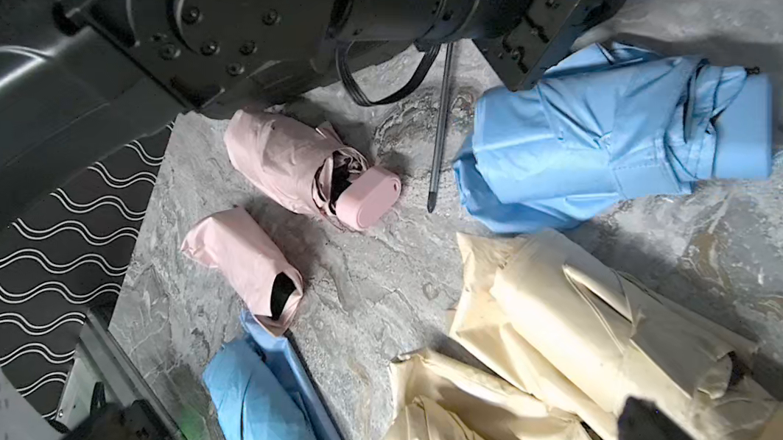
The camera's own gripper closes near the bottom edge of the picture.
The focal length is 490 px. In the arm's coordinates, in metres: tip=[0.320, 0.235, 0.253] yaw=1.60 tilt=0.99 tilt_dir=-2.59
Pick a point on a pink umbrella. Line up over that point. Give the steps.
Pink umbrella: pixel (305, 163)
Spot straight below the gripper: (623, 382)
Gap right in the image: about -0.222 m
Gap up in the image: about 0.147 m
Image right, in the arm's axes = (cos(yaw), sin(yaw)) = (cos(1.60), sin(1.60)) = (-0.029, 1.000)
Image up, in the arm's axes = (-sin(yaw), cos(yaw)) = (-1.000, -0.029)
Move = gap right * image right + gap up * image up = -0.222 * (-0.029, 1.000) + 0.147 * (-1.000, -0.029) = (-0.141, -0.226) m
Goal = tip + move = (0.320, 0.235) + (-0.141, -0.226) = (0.179, 0.009) m
Distance to move = sqrt((-0.141)^2 + (-0.226)^2) = 0.266 m
Lined up to begin with (within 0.02 m)? 0.266 >= 0.02, so no
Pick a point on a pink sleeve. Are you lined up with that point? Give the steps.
Pink sleeve: pixel (244, 254)
Spot straight below the gripper: (623, 382)
Gap right in the image: about -0.305 m
Gap up in the image: about 0.086 m
Image right, in the arm's axes = (cos(yaw), sin(yaw)) = (cos(1.60), sin(1.60)) = (-0.029, 1.000)
Image up, in the arm's axes = (-sin(yaw), cos(yaw)) = (-1.000, -0.029)
Move = gap right * image right + gap up * image up = -0.305 * (-0.029, 1.000) + 0.086 * (-1.000, -0.029) = (-0.077, -0.307) m
Goal = tip + move = (0.320, 0.235) + (-0.077, -0.307) = (0.243, -0.072) m
Distance to move = sqrt((-0.077)^2 + (-0.307)^2) = 0.317 m
Lined up (within 0.02 m)? 0.317 >= 0.02, so no
